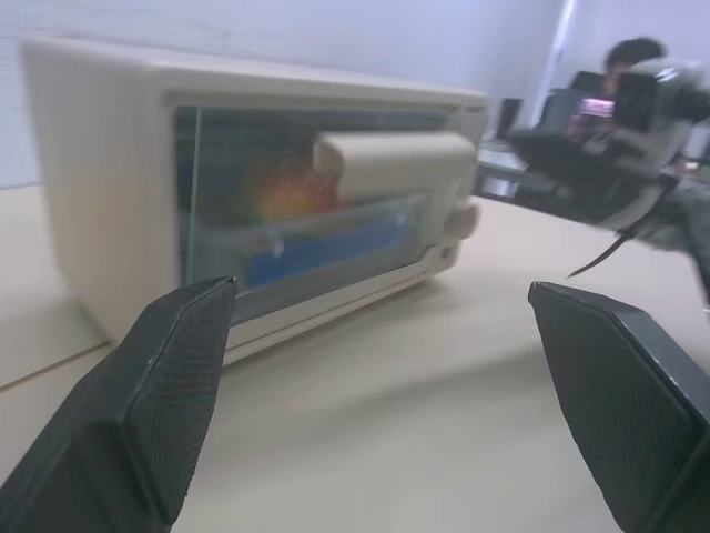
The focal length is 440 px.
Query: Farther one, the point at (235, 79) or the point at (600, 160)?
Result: The point at (600, 160)
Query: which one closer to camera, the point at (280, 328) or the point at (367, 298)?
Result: The point at (280, 328)
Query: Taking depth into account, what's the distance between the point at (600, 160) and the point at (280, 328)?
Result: ~24.3 cm
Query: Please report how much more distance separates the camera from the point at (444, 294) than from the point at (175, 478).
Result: ~35.1 cm
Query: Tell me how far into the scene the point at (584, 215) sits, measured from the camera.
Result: ~30.6 cm
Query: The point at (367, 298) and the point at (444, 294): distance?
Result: ~10.4 cm
